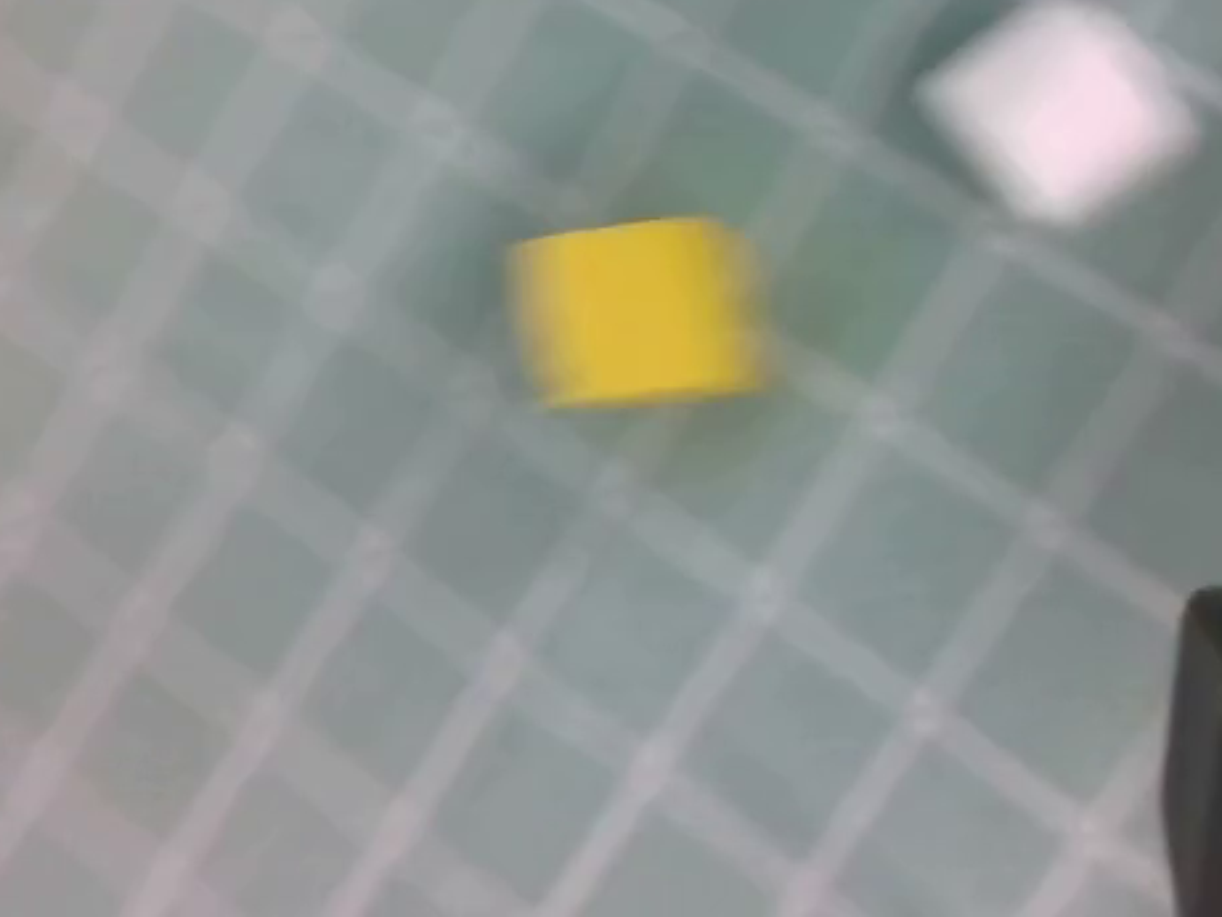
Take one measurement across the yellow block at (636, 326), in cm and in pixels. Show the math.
Real span ≈ 3.8 cm
Edge pixels: (624, 226), (646, 400)
Span in pixels = sqrt((646 - 624)^2 + (400 - 226)^2) = 175 px
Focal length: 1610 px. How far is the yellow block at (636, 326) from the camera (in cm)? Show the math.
Distance from the camera = focal length * real span / span in pixels = 1610 * 3.8 / 175 = 35.0 cm
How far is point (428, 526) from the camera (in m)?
0.391
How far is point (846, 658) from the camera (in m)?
0.359
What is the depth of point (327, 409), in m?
0.402
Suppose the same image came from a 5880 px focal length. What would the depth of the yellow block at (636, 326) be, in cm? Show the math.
Distance from the camera = focal length * real span / span in pixels = 5880 * 3.8 / 175 = 127.7 cm
